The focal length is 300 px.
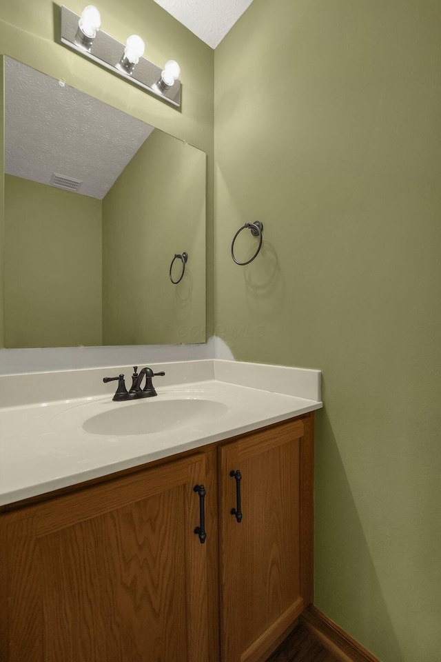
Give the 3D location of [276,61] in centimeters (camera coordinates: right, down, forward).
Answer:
(23, -108, 122)

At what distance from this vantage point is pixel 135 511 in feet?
2.09

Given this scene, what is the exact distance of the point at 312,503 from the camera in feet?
3.55

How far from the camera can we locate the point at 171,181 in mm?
1405

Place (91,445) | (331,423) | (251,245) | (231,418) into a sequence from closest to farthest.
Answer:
(91,445)
(231,418)
(331,423)
(251,245)

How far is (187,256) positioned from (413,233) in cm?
92

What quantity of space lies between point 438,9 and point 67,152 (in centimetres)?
118

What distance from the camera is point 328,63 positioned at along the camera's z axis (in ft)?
3.42

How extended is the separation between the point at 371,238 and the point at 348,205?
15cm

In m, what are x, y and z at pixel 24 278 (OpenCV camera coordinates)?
(-0.66, -0.18, 1.03)

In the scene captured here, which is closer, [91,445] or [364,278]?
[91,445]

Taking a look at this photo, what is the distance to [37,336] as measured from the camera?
105cm

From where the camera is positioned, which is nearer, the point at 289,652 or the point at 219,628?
the point at 219,628

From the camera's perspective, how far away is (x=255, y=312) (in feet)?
4.29

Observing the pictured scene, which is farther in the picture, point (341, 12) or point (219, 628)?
point (341, 12)

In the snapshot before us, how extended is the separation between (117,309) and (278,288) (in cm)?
65

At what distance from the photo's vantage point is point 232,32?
143 cm

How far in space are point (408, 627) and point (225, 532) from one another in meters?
0.61

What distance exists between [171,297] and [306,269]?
2.00 ft

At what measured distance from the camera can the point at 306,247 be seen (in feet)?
3.66

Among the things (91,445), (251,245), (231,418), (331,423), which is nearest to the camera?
(91,445)

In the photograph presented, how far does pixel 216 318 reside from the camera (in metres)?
1.53

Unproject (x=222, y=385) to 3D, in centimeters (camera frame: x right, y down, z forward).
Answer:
(1, 25, 138)
